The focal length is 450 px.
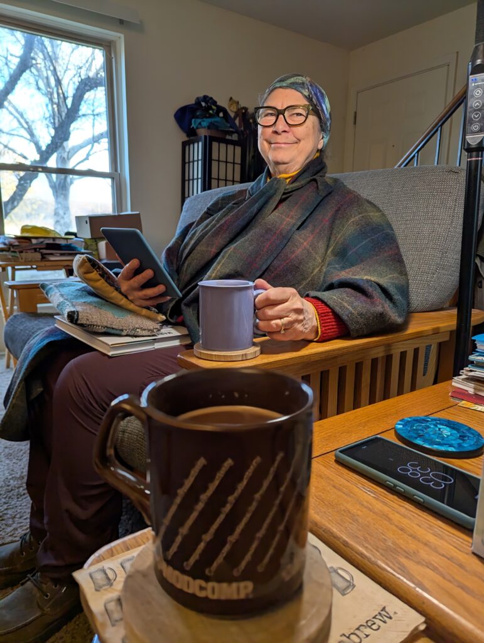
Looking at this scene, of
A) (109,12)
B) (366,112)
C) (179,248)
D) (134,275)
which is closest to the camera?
(134,275)

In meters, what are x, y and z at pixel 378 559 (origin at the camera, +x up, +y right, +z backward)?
(-0.19, 0.11, -0.35)

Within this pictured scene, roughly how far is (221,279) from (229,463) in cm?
87

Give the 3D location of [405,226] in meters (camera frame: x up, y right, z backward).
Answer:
(0.25, 0.43, -1.16)

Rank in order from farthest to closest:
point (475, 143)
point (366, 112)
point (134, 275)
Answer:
point (366, 112), point (134, 275), point (475, 143)

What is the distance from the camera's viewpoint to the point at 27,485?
3.32 feet

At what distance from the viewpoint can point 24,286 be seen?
181cm

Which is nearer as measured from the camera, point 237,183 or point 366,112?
point 237,183

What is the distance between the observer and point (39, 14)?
8.91 ft

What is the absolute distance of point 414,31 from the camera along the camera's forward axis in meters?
3.62

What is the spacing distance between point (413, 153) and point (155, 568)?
320 cm

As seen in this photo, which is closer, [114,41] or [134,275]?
[134,275]

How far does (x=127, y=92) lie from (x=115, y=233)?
255 cm

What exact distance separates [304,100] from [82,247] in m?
1.91

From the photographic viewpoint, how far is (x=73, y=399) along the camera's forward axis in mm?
841

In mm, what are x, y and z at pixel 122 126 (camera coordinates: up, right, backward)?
(1382, -850, -3160)

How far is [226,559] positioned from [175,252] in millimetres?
1144

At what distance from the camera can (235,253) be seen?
3.56 ft

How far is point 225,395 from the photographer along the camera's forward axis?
11.4 inches

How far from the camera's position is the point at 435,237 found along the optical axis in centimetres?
111

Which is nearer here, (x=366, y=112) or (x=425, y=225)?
(x=425, y=225)

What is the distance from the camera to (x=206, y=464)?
0.22 metres

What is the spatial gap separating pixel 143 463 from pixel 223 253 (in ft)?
1.81
